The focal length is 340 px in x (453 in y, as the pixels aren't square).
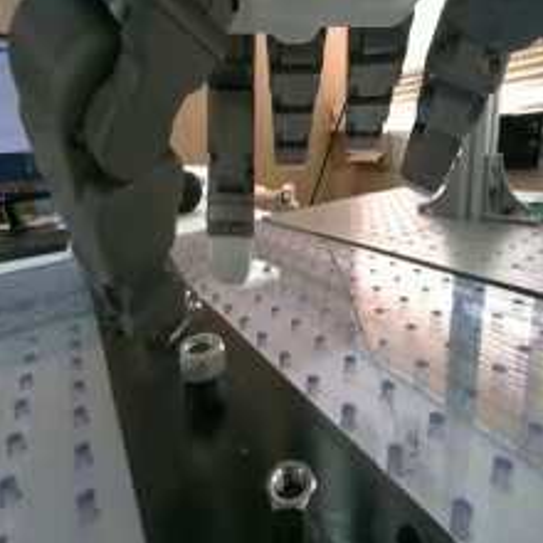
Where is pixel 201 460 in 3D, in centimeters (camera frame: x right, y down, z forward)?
(-2.4, 4.9, 11.7)

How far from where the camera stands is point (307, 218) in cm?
50.8

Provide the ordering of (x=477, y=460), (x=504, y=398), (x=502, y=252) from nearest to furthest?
(x=477, y=460)
(x=504, y=398)
(x=502, y=252)

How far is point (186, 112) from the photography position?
8.488 ft

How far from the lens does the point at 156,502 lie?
0.105 metres

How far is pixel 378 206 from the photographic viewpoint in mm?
555

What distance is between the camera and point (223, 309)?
243 millimetres

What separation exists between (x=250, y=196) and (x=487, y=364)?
12.9cm

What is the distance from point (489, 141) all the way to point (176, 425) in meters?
0.441

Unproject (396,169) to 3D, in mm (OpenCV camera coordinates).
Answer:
(1068, -661, 2878)

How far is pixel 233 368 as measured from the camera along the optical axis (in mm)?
165

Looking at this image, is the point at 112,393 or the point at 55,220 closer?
the point at 112,393

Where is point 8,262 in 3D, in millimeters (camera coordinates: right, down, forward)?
(-557, -14, 716)

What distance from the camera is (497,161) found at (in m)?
0.399

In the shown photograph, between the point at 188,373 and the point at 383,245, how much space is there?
0.265 m

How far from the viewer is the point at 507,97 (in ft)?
7.164

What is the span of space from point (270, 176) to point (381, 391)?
304.3 cm

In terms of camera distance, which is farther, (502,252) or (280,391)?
(502,252)

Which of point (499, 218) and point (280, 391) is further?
point (499, 218)

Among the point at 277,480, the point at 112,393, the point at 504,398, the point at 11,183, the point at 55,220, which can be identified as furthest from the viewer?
the point at 55,220

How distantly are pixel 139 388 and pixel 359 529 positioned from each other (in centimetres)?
10.8

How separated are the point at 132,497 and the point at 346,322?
14.0 centimetres

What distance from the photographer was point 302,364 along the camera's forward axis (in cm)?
17.6
